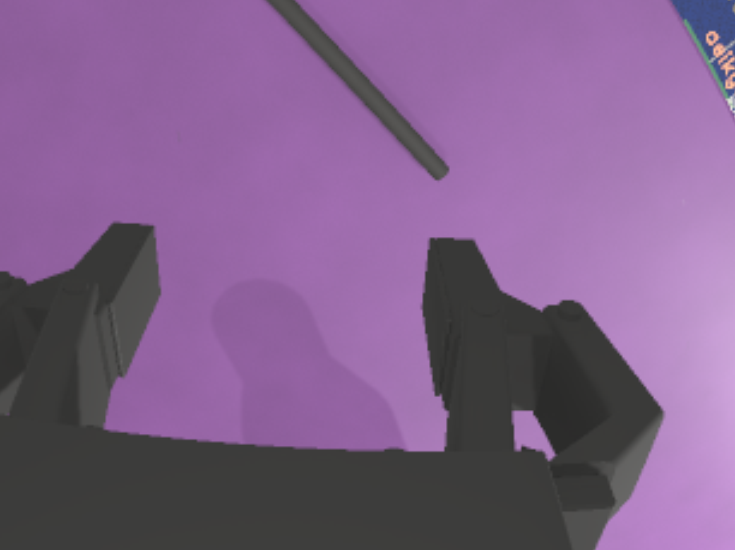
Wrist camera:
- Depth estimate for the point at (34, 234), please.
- It's roughly 0.240 meters from the lens.
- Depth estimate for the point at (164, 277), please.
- It's roughly 0.250 meters from the lens.
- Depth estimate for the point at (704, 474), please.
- It's roughly 0.317 meters from the lens.
